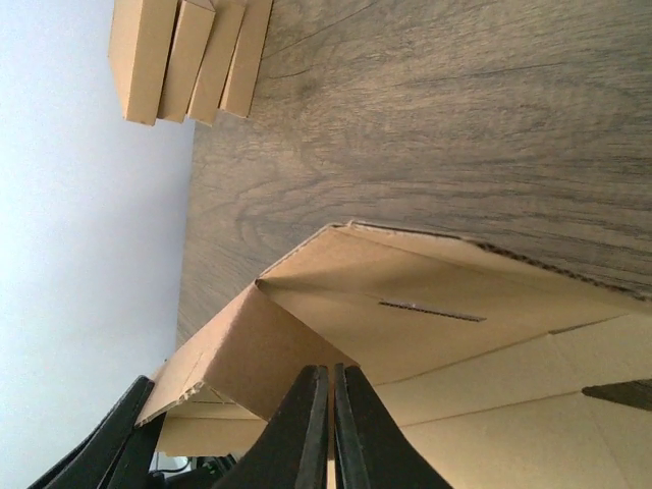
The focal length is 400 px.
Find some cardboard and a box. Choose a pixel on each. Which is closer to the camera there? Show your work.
Cardboard: pixel (196, 17), depth ≈ 38.9 cm
Box: pixel (214, 68), depth ≈ 43.4 cm
Compare the depths: 38.9 < 43.4
Answer: cardboard
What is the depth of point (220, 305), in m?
0.53
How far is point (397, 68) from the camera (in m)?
0.28
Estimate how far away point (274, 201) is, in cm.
41.7
